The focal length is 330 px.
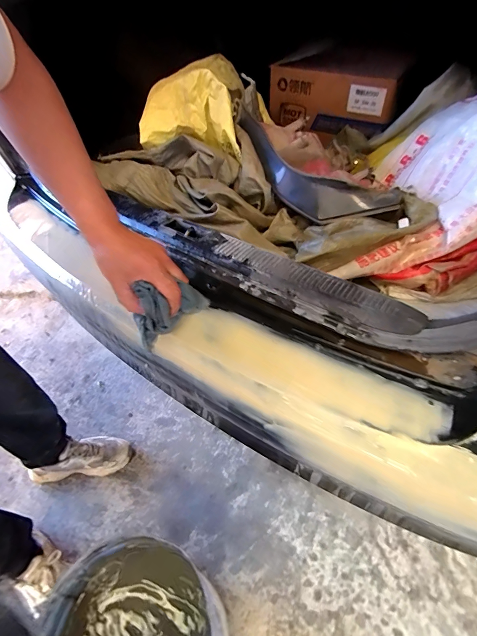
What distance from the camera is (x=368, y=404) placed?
0.373 m

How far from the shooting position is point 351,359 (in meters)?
0.408

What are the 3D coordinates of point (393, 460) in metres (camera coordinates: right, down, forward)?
(0.165, 0.151, 0.353)

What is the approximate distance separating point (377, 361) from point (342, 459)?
12.3 centimetres

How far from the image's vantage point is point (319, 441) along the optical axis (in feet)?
1.273

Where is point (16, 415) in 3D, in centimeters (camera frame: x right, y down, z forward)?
(-45.0, 19.7, 67.4)

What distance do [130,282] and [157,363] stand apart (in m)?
0.151

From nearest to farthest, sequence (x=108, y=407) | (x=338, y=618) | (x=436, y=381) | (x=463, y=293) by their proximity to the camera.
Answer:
(x=436, y=381), (x=463, y=293), (x=338, y=618), (x=108, y=407)

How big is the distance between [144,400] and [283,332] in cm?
84.4

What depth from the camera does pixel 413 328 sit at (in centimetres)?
38.3

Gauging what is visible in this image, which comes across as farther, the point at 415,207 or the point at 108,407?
the point at 108,407

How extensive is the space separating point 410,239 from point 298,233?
0.213m

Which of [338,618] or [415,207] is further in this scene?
[338,618]

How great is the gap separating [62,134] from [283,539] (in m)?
0.947

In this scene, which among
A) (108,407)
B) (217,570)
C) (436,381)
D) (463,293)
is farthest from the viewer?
(108,407)

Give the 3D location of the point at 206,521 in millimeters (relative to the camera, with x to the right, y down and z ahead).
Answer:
(-83, 536, 875)

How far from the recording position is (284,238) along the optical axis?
0.702 m

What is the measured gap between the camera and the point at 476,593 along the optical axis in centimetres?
74.6

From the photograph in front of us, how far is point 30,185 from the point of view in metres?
0.755

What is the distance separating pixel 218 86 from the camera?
719mm

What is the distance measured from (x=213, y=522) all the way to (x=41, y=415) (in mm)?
508

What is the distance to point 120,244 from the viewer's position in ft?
1.368

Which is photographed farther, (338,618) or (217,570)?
(217,570)
